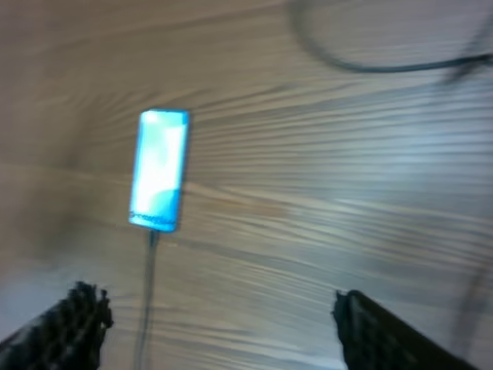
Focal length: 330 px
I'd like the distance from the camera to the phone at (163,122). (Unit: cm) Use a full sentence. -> In camera coordinates, the phone at (163,122) has a depth of 44 cm.
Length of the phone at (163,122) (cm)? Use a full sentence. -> In the real world, the longest dimension of the phone at (163,122) is about 16 cm.
